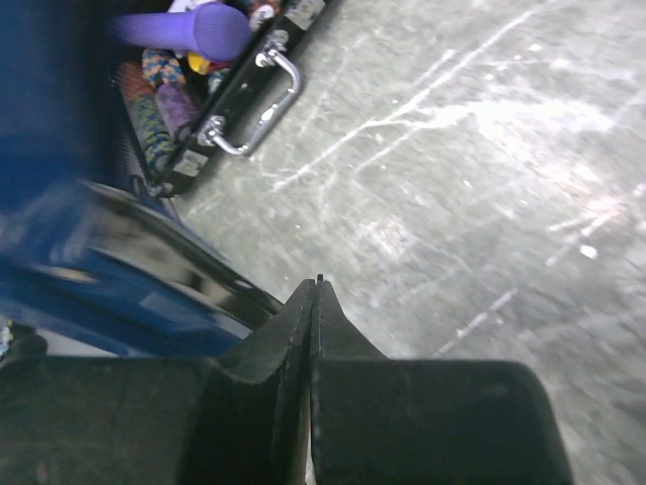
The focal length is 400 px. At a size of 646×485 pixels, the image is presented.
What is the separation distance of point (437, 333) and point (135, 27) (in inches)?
16.97

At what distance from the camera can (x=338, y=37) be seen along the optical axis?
1.098 feet

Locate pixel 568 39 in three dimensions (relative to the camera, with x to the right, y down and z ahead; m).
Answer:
(0.140, -0.117, 0.229)

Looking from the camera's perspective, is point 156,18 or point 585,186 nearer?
point 585,186

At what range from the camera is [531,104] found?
0.779ft

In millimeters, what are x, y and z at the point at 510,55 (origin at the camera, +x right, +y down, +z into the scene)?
(114, -117, 248)

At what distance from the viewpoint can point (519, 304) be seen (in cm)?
22.8

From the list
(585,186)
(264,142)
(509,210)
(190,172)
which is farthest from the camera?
(190,172)

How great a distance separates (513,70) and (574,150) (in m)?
0.065

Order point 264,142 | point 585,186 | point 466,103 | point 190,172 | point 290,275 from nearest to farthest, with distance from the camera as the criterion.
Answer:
1. point 585,186
2. point 466,103
3. point 290,275
4. point 264,142
5. point 190,172

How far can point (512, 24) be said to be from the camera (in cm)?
25.0

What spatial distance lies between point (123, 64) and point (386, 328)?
443 millimetres

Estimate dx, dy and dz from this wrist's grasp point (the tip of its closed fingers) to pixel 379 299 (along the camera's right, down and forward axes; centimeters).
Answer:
(4.0, 2.3, 13.3)

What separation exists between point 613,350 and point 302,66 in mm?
314

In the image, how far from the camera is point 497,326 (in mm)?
233

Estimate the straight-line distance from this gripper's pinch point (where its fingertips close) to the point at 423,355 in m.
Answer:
0.139

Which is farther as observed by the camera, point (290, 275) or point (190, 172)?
point (190, 172)

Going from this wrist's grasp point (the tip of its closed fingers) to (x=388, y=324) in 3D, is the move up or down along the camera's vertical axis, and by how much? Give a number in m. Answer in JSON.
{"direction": "down", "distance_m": 0.040}

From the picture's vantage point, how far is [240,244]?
14.82 inches

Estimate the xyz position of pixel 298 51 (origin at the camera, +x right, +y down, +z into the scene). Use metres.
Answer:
(-0.029, -0.173, 0.361)

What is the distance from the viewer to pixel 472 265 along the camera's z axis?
0.246 meters

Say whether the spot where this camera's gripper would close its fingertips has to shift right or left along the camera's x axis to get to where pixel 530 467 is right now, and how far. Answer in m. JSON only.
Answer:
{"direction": "right", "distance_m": 0.020}

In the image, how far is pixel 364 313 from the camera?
0.944 feet

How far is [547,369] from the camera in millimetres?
215

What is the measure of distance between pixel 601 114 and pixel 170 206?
0.412m

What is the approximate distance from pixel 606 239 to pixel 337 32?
0.259 m

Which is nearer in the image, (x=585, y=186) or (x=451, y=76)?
(x=585, y=186)
